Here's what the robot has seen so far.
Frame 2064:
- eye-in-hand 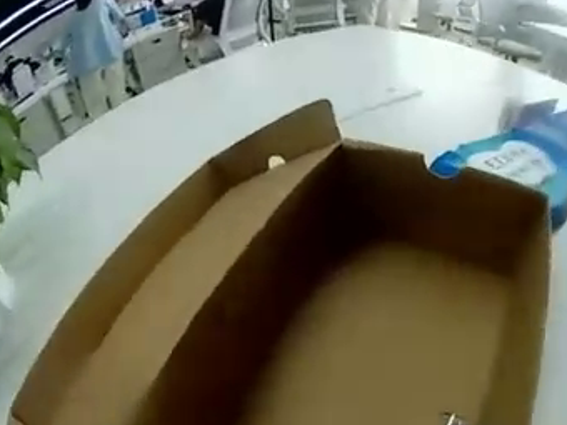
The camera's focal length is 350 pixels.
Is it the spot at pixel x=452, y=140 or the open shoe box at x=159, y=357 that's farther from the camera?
Checking the spot at pixel x=452, y=140 against the open shoe box at x=159, y=357, the farther from the camera turns out to be the spot at pixel x=452, y=140.
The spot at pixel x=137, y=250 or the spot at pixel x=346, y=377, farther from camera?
Between the spot at pixel x=346, y=377 and the spot at pixel x=137, y=250, the one that lies farther from the camera is the spot at pixel x=137, y=250.
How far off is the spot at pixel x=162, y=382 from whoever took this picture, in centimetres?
The spot at pixel x=162, y=382 lies at roughly 14.2 cm from the camera.
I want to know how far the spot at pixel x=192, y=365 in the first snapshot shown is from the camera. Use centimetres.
The distance from the camera to the spot at pixel x=192, y=365 in the first snapshot shown is 16.0 cm.
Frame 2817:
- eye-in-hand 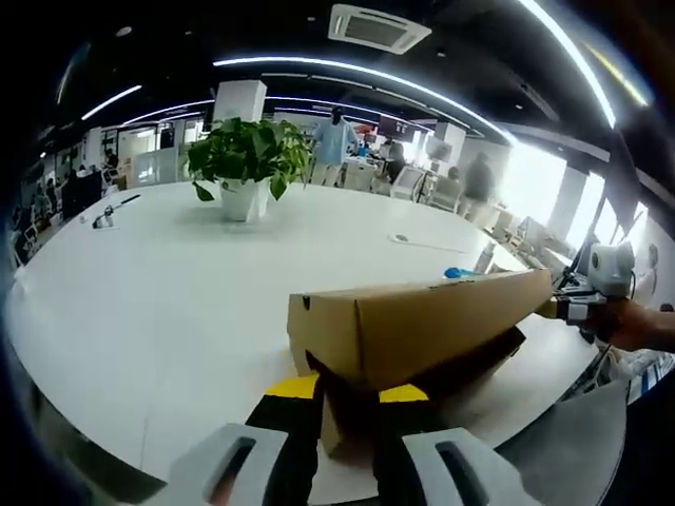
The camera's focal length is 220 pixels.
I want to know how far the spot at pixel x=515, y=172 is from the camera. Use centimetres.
Relative to the camera, the spot at pixel x=515, y=172 sits at a depth of 357.1 cm.
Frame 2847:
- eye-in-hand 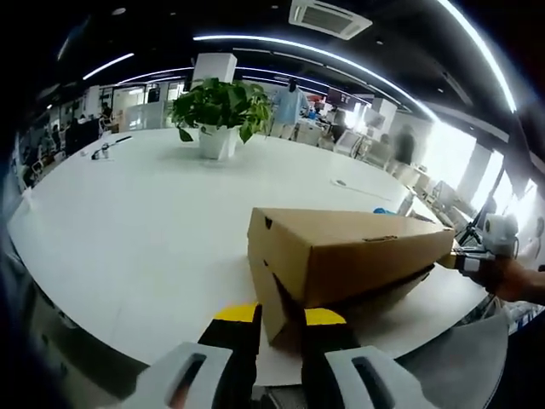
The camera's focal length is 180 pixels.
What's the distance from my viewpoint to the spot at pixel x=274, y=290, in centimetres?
The depth of the spot at pixel x=274, y=290 is 14.0 cm.
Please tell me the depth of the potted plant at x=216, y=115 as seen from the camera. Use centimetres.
Along the camera's viewing axis, the potted plant at x=216, y=115 is 43.7 cm out.
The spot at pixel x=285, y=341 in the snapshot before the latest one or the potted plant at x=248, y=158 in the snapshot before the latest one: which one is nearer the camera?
Between the spot at pixel x=285, y=341 in the snapshot before the latest one and the potted plant at x=248, y=158 in the snapshot before the latest one, the lens is nearest to the spot at pixel x=285, y=341 in the snapshot before the latest one.
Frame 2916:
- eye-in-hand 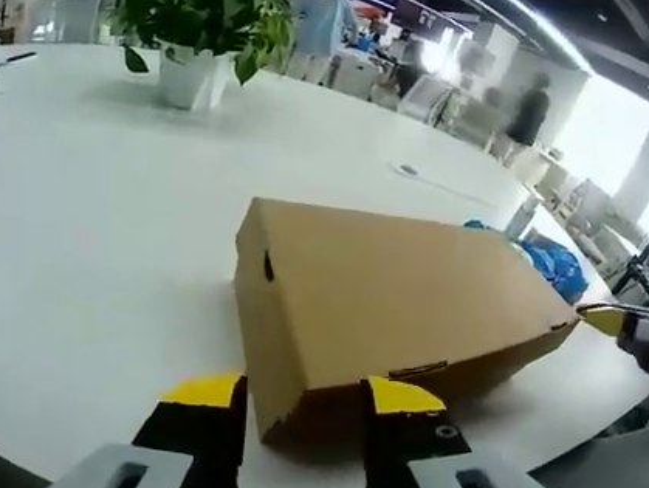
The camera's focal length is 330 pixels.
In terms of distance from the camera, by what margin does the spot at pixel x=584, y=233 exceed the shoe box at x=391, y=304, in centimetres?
The camera's distance to the spot at pixel x=584, y=233 is greater than its distance to the shoe box at x=391, y=304 by 203.7 cm.
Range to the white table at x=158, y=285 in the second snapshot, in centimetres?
Along the camera's viewing axis, the white table at x=158, y=285 in the second snapshot is 29.8 cm out.
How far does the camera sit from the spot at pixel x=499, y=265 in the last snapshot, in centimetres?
The estimated depth of the spot at pixel x=499, y=265 in the last snapshot from the camera is 26.1 cm.
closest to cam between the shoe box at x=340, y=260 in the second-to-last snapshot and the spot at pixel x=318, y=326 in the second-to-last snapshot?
In the depth comparison of the shoe box at x=340, y=260 in the second-to-last snapshot and the spot at pixel x=318, y=326 in the second-to-last snapshot, the closer one is the spot at pixel x=318, y=326 in the second-to-last snapshot.
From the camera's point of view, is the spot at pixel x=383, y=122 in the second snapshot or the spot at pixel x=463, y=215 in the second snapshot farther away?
Checking the spot at pixel x=463, y=215 in the second snapshot against the spot at pixel x=383, y=122 in the second snapshot, the farther from the camera turns out to be the spot at pixel x=463, y=215 in the second snapshot.
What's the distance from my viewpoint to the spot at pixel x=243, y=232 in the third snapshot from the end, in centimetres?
The scene depth at the spot at pixel x=243, y=232 in the third snapshot from the end is 51.4 cm.
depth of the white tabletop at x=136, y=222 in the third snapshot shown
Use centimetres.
The white tabletop at x=136, y=222 in the third snapshot shown sits 27.3 cm from the camera.
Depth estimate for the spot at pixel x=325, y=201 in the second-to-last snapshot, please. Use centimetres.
The distance from the camera to the spot at pixel x=325, y=201 in the second-to-last snapshot is 50.0 cm.
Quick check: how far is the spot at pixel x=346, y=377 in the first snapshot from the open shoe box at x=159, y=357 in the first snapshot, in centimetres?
A string stretched from the spot at pixel x=346, y=377 in the first snapshot to the open shoe box at x=159, y=357 in the first snapshot would measure 12.1 cm.
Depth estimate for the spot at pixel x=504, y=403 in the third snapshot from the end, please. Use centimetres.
The spot at pixel x=504, y=403 in the third snapshot from the end lies at roughly 23.7 cm from the camera.
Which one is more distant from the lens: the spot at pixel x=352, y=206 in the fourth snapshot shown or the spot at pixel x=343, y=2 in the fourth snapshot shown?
Between the spot at pixel x=352, y=206 in the fourth snapshot shown and the spot at pixel x=343, y=2 in the fourth snapshot shown, the object deeper in the scene is the spot at pixel x=343, y=2 in the fourth snapshot shown.
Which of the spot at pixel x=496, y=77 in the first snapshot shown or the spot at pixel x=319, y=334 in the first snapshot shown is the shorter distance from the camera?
Depth-wise, of the spot at pixel x=496, y=77 in the first snapshot shown and the spot at pixel x=319, y=334 in the first snapshot shown, the nearer is the spot at pixel x=319, y=334 in the first snapshot shown.
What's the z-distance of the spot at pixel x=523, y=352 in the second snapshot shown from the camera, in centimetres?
The spot at pixel x=523, y=352 in the second snapshot shown is at a depth of 33.5 cm.
